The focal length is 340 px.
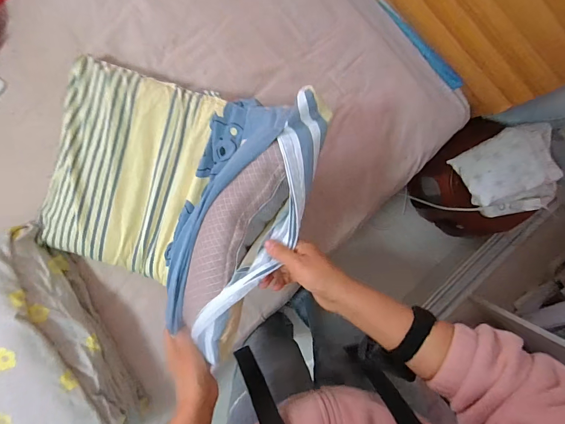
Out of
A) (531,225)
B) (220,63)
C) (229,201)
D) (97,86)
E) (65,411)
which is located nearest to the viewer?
(229,201)

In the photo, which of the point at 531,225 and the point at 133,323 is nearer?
the point at 133,323

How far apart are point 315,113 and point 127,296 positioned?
0.646 meters

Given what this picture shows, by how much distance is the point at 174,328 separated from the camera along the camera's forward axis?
492mm

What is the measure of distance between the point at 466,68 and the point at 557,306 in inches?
36.77

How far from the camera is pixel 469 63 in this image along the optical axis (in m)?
0.727

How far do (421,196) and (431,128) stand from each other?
511 millimetres

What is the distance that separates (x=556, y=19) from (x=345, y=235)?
53.8 centimetres

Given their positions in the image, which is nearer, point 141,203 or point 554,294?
point 141,203

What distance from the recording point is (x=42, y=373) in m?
0.627

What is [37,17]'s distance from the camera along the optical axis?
74.6 cm

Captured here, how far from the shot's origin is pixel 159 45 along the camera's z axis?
0.780 m

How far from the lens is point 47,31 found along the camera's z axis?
753 mm

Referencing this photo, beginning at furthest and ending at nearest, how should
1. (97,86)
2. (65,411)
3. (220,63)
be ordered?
1. (220,63)
2. (97,86)
3. (65,411)

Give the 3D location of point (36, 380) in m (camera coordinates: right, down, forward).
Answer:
(-0.457, 0.313, 0.624)

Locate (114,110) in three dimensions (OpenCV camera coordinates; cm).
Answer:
(-35.1, -21.2, 70.2)

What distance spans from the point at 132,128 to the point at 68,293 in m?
0.380

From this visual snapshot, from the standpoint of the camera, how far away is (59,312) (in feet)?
2.246

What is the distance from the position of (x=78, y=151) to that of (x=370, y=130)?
64.6 centimetres

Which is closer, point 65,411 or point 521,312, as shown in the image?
point 65,411

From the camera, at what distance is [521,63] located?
0.646 meters

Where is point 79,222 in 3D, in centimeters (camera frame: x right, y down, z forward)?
(-43.7, 2.2, 72.2)

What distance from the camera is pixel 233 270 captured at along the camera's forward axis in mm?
459
